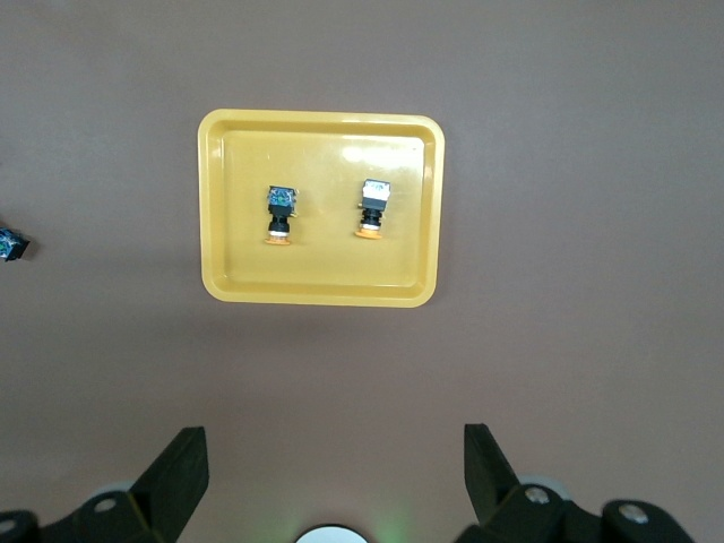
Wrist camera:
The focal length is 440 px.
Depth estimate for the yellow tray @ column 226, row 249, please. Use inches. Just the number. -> 25.3
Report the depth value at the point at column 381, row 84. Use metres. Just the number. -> 0.598
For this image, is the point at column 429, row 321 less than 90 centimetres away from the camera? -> yes
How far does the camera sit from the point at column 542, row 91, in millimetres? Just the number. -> 597
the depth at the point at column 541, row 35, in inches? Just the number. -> 23.0
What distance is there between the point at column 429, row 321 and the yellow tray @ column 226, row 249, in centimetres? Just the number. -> 31.8
